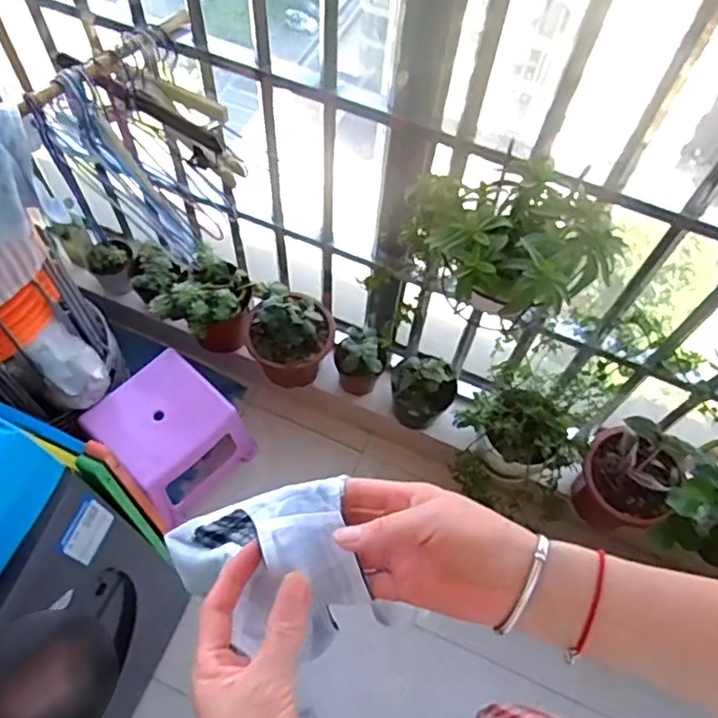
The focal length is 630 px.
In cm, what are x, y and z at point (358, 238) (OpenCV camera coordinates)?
(-0.1, -21.8, 113.1)

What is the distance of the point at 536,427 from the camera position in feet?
3.964

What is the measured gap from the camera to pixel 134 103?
3.011 ft

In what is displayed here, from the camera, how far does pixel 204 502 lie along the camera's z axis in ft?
4.553

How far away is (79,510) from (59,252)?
3.319 ft

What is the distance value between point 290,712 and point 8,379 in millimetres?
973

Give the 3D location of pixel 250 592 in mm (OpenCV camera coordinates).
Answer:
(-69, 149, 399)

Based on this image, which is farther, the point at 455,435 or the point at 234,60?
the point at 455,435

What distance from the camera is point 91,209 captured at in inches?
57.85

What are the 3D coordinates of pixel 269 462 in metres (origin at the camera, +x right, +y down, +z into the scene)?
(-0.208, 0.239, 1.444)

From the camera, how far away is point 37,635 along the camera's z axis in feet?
2.671

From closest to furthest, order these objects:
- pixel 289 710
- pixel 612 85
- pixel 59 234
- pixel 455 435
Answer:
pixel 289 710 → pixel 612 85 → pixel 455 435 → pixel 59 234

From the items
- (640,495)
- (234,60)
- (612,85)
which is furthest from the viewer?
(640,495)

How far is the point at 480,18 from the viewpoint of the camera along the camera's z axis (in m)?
0.742

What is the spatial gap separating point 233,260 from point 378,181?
44.4 centimetres

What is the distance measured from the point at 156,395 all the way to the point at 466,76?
2.695ft

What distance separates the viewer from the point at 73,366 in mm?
1131

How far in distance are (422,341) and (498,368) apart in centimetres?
19.0

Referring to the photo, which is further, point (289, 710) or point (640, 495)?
point (640, 495)

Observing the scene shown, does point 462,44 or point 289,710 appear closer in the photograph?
point 289,710

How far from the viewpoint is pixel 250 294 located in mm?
1345

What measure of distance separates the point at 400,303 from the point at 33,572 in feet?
2.680

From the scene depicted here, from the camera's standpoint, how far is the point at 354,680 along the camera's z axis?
3.895 ft
